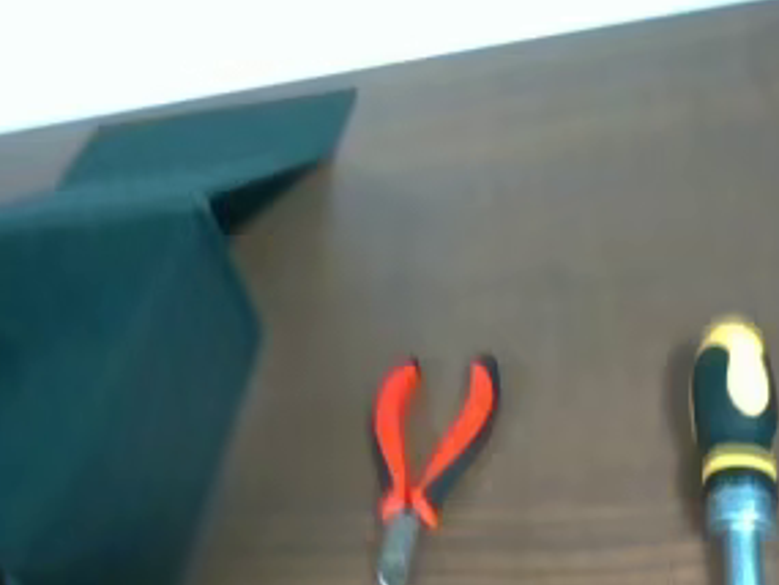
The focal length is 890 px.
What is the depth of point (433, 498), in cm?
33.4
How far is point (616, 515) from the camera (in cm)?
32.0
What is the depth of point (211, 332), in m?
0.39
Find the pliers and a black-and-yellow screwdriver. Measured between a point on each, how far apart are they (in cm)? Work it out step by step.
Pliers: at (408, 507), depth ≈ 33.1 cm
Black-and-yellow screwdriver: at (731, 367), depth ≈ 32.2 cm
Gap across the image ≈ 12.9 cm
Depth gap = 33.1 − 32.2 = 0.9 cm
Total distance = √(gap across the image² + depth gap²) = √(12.9² + 0.9²) = 12.9 cm
